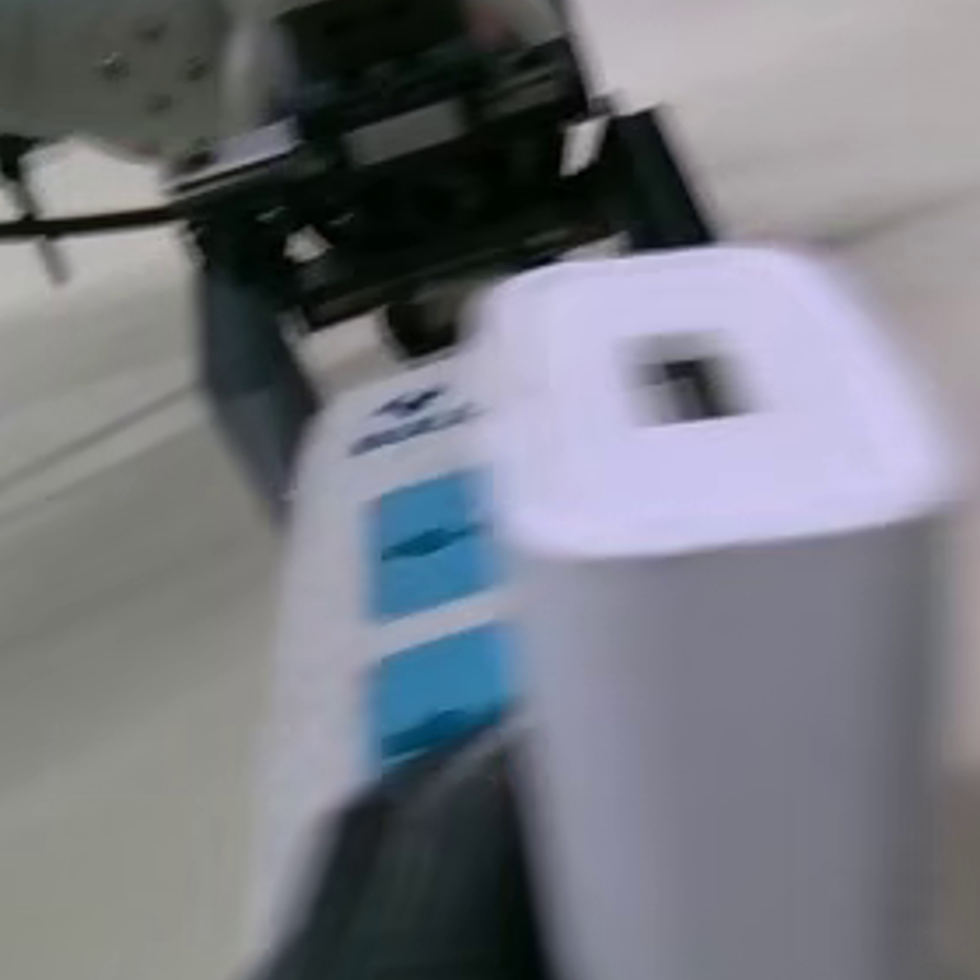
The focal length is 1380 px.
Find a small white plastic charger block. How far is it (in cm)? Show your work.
Location: (729, 474)
Endpoints: (525, 734), (941, 674)
Span in the image = √((941 - 525)² + (734 - 674)²) = 420 px
True span ≈ 2.1 cm
Distance = focal length · true span / span in the image = 1380 · 2.1 / 420 = 6.9 cm
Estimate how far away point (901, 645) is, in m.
0.067
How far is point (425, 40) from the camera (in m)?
0.241
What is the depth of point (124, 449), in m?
0.330
